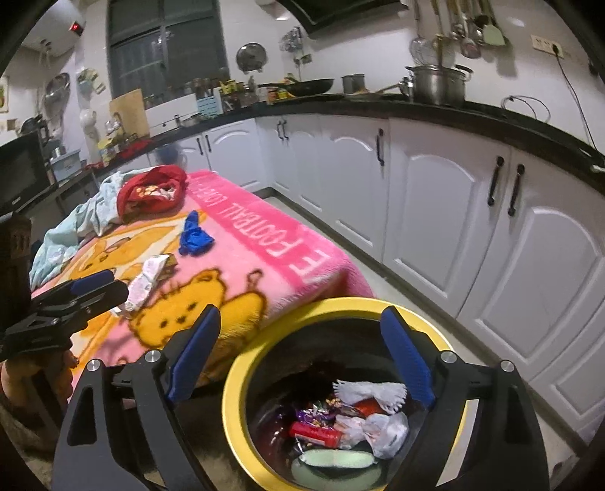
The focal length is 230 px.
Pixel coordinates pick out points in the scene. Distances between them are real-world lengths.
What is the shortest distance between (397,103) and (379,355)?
24.73 inches

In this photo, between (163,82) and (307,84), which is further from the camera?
(163,82)

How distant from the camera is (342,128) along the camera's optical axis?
811 millimetres

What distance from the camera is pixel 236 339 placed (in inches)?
9.68

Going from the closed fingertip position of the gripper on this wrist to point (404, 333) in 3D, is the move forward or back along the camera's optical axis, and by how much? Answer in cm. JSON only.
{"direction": "back", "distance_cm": 3.7}

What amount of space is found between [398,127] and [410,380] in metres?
0.697

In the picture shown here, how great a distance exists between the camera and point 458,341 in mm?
651

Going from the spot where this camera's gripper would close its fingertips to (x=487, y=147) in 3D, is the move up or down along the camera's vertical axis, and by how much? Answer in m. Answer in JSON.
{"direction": "up", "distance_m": 0.267}

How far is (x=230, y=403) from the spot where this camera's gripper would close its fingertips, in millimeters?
171

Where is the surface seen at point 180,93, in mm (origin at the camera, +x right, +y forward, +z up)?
(-1097, 1556, 1407)

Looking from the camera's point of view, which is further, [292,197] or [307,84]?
[292,197]

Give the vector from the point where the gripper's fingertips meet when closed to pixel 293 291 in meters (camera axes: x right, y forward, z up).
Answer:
(-0.010, 0.151, -0.016)

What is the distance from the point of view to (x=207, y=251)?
0.363 meters

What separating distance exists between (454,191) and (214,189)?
0.665 metres

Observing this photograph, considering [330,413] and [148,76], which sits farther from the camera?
[148,76]

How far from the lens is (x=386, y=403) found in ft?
0.955

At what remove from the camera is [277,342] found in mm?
285

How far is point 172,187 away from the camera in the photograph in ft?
1.711

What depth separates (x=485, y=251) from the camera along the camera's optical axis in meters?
0.477

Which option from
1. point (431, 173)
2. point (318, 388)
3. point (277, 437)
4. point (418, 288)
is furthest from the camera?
point (418, 288)

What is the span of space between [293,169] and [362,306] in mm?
1193

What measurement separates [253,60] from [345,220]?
6.083ft

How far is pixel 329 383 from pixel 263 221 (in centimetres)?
32.9

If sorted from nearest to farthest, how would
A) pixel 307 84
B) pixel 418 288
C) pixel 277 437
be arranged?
pixel 277 437
pixel 418 288
pixel 307 84

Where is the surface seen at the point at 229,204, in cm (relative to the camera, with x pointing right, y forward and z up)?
(-16.3, 50.8, 10.0)

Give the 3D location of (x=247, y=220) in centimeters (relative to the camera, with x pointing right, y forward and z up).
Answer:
(-10.1, 42.9, 5.2)

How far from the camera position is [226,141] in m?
1.486
